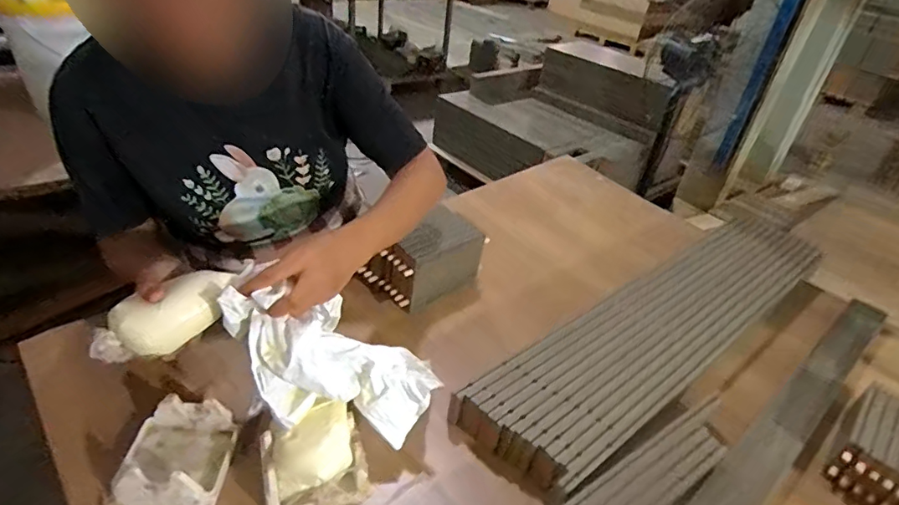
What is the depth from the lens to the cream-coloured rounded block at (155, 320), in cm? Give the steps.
Edges: (94, 332), (235, 276)
Actual size parallel to the image plane ≈ 16.4 cm
Apparent size = √((235 - 94)² + (332 - 276)²) = 152 px
Focal length ≈ 510 px
Distance = focal length · actual size / apparent size = 510 · 16.4 / 152 = 55.0 cm
